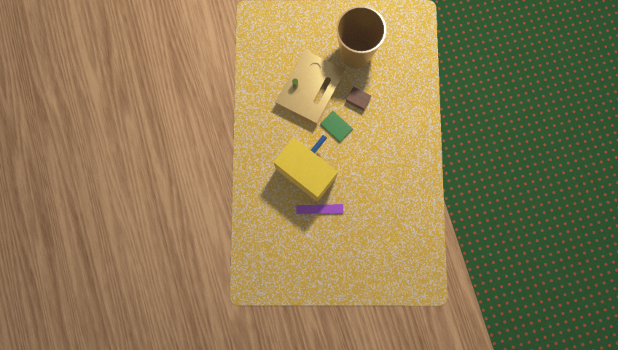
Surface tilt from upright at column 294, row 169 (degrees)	90°
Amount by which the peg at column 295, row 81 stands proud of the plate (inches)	1 inch
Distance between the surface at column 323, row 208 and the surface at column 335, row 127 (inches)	6 inches
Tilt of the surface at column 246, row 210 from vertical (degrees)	90°
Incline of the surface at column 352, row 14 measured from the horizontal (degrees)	83°
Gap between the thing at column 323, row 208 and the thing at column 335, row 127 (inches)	5 inches
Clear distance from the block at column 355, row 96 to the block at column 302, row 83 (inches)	1 inch
